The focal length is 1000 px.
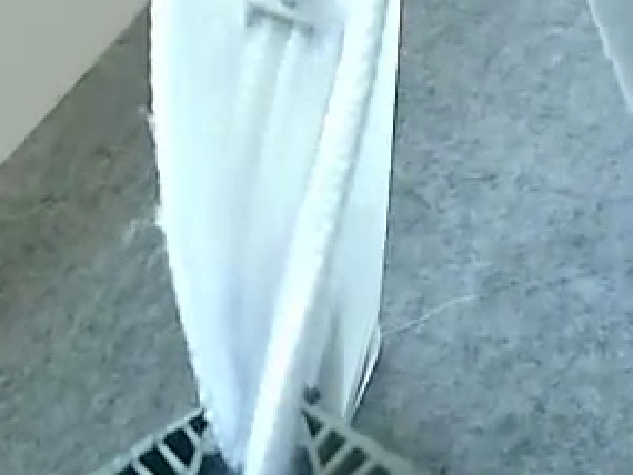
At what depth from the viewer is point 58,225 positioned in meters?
0.43

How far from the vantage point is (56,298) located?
39.4cm

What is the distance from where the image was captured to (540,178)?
33.4 cm

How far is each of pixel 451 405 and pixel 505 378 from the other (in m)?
0.02

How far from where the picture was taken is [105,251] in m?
0.40

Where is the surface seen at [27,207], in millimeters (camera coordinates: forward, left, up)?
(446, 130, 14)

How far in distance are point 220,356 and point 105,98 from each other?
0.39 metres

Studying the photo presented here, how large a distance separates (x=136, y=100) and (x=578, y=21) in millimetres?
203

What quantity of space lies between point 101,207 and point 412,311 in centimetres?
16.6

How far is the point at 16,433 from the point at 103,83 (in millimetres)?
203

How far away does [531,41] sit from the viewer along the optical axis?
0.38 metres

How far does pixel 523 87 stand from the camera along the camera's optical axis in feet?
1.21

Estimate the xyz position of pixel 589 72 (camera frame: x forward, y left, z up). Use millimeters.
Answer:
(360, -96, 58)

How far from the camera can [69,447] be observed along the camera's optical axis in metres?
0.34

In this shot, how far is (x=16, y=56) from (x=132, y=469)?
42.2 centimetres

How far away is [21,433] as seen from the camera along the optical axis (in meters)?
0.35

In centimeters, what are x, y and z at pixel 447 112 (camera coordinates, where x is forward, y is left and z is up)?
(37.6, -4.8, 4.6)

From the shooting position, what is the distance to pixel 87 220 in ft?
1.38
